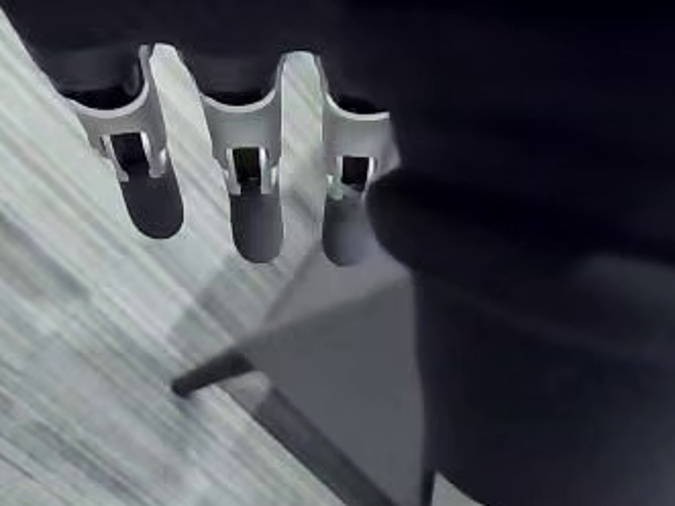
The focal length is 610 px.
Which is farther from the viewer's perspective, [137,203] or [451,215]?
[137,203]

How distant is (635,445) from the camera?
0.061 m

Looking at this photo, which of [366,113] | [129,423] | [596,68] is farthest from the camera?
[129,423]

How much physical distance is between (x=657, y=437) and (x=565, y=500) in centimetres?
1.3

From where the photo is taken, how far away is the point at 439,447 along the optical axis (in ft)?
0.248

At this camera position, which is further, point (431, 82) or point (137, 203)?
point (137, 203)

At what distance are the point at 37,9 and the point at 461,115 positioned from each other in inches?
2.37

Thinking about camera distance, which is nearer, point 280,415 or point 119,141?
point 119,141

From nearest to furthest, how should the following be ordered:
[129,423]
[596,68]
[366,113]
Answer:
[596,68] < [366,113] < [129,423]

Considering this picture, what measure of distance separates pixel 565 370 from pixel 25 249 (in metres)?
0.704

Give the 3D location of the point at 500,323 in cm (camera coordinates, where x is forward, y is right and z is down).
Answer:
(6.2, 1.7, 0.7)

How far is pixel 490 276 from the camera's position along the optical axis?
0.061 m

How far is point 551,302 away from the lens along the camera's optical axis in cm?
5.7

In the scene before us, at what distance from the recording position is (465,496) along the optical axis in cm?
7.5

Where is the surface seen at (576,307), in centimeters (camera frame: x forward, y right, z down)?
(5.7, 2.2, 0.5)

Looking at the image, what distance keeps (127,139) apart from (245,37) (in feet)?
0.249

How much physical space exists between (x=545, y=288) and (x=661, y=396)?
0.016 meters

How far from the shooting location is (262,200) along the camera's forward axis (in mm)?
180

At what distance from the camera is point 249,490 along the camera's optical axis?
744mm

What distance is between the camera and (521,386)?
63 mm

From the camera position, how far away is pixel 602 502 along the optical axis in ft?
0.212

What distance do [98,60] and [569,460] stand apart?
0.095 meters

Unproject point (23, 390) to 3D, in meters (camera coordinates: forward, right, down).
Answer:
(0.632, -0.317, 0.141)
